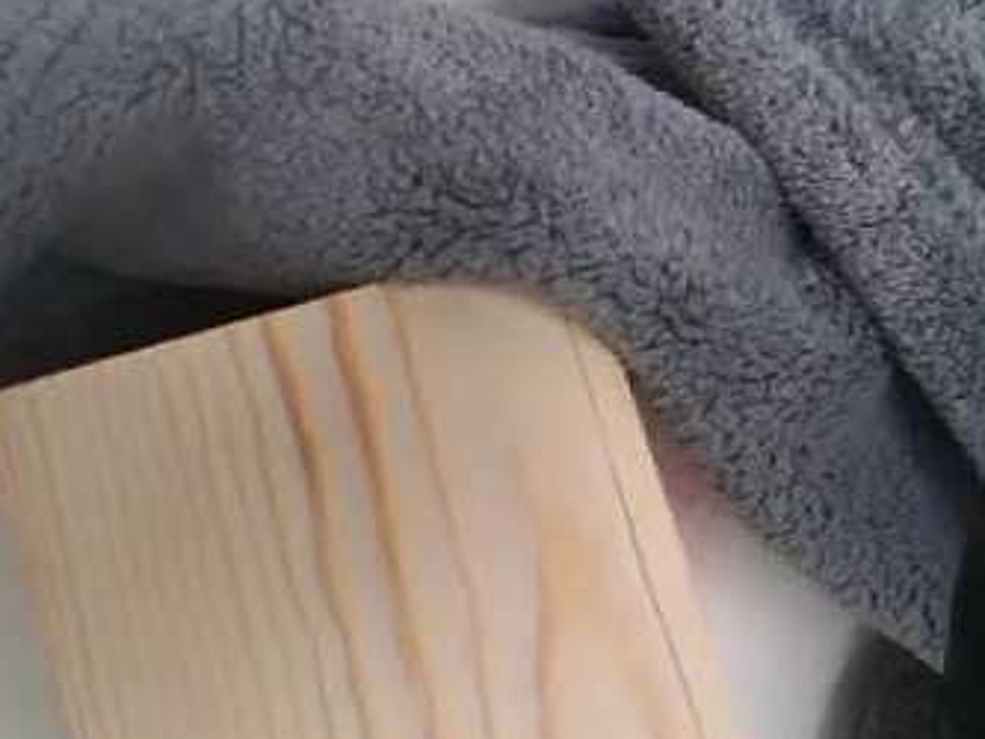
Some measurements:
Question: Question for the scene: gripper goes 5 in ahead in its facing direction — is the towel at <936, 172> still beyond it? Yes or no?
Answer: No

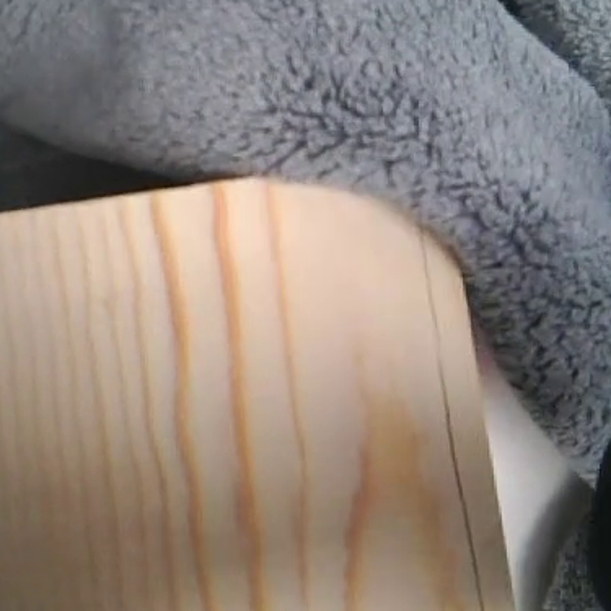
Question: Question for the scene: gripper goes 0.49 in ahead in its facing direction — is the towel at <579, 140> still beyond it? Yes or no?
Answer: Yes

